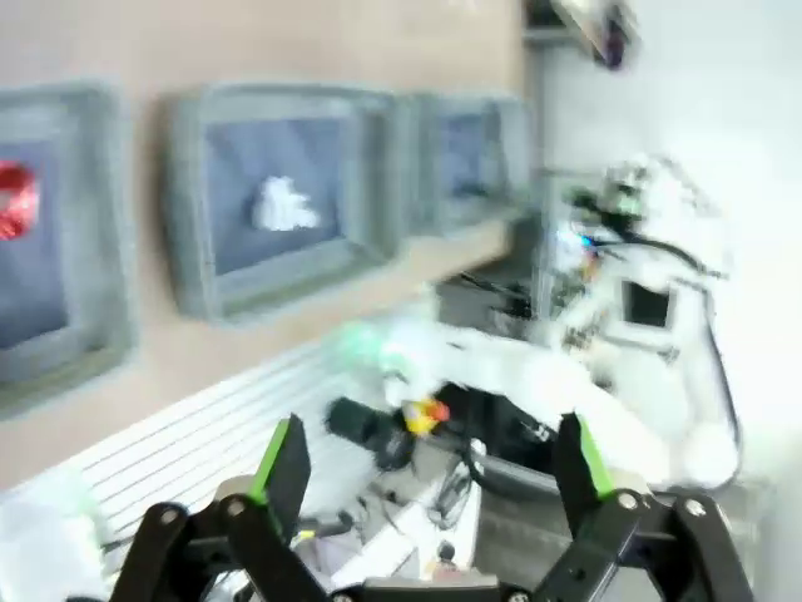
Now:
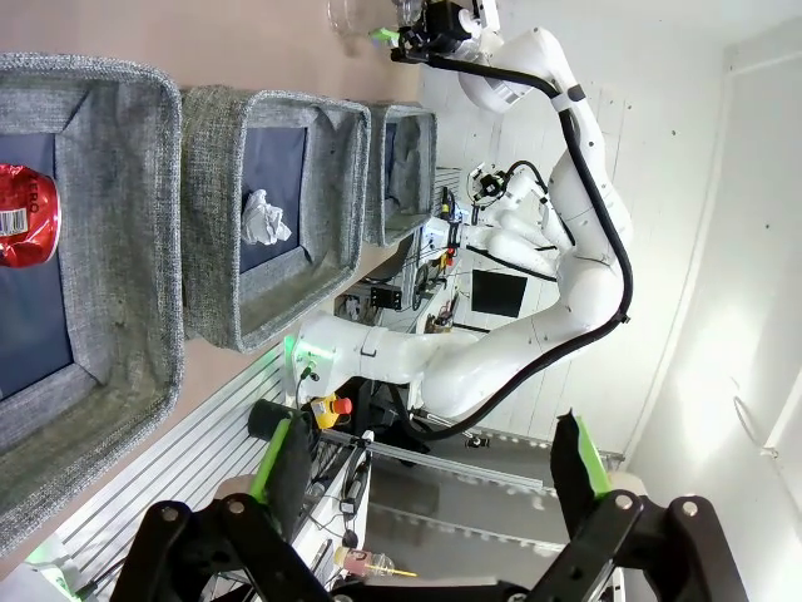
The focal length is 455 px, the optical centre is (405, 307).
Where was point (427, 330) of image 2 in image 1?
[567, 342]
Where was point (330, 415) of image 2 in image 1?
[423, 420]
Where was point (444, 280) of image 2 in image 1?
[582, 288]
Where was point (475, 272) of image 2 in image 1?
[624, 282]
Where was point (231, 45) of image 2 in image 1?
[228, 47]
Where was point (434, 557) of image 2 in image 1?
hidden
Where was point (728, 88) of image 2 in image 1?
out of view
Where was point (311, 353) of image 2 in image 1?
[399, 353]
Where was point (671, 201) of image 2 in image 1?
out of view
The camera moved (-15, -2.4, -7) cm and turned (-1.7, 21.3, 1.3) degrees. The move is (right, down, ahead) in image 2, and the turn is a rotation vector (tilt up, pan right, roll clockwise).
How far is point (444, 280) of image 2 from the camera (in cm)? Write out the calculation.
Match in image 1: (582, 288)
Lens distortion: too large to triangulate
Estimated depth ≈ 247.9 cm
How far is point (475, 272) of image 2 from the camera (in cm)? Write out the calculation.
Match in image 1: (624, 282)
Lens distortion: too large to triangulate
Estimated depth ≈ 296.5 cm
